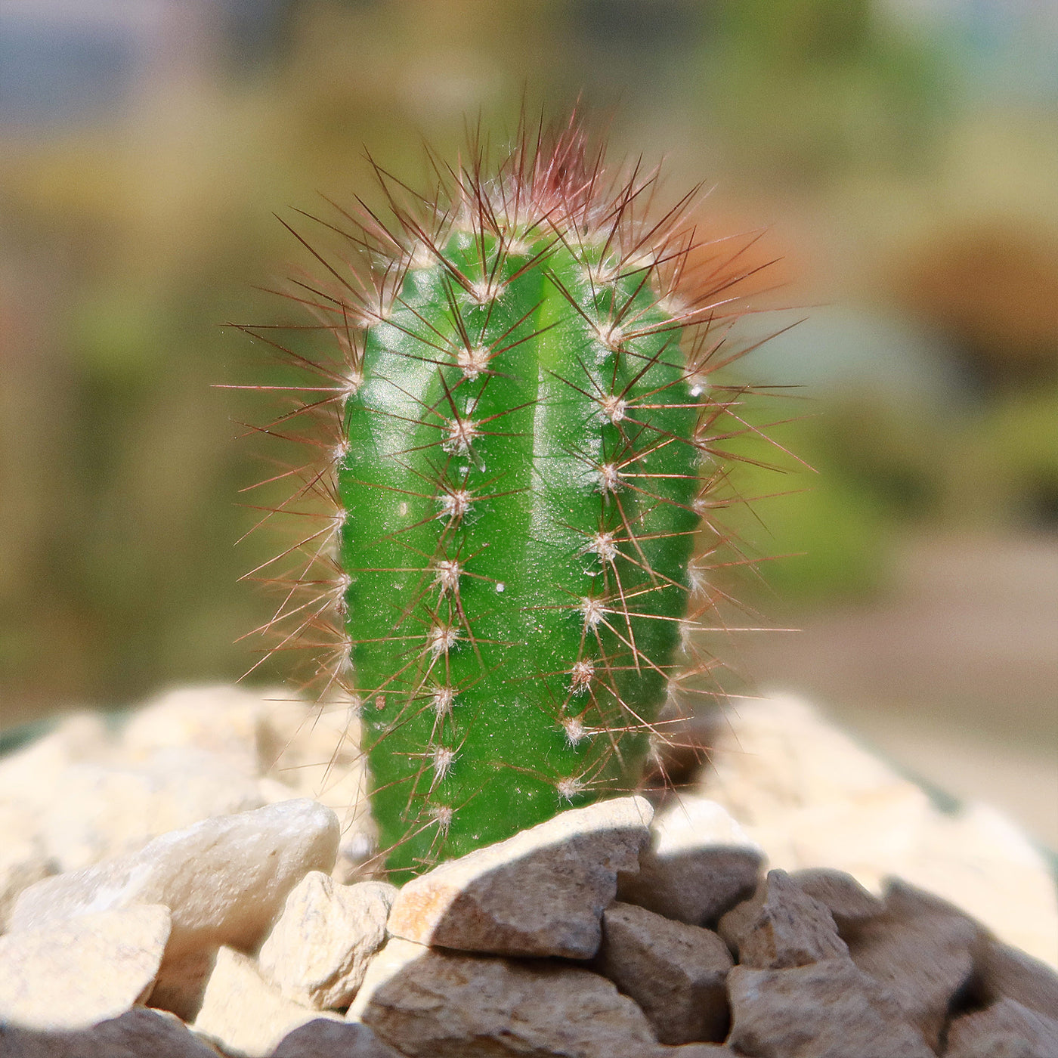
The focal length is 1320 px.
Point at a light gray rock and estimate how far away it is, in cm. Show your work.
Location: (201, 876)
Edge pixels: (10, 917), (335, 848)
Span in pixels = √((335 - 10)² + (917 - 848)²) = 332 px
Actual span ≈ 2.8 cm
Depth = focal length × actual span / span in pixels = 1320 × 2.8 / 332 = 11.1 cm
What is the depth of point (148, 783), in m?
0.135
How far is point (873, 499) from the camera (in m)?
0.140
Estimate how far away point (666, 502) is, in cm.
11.6
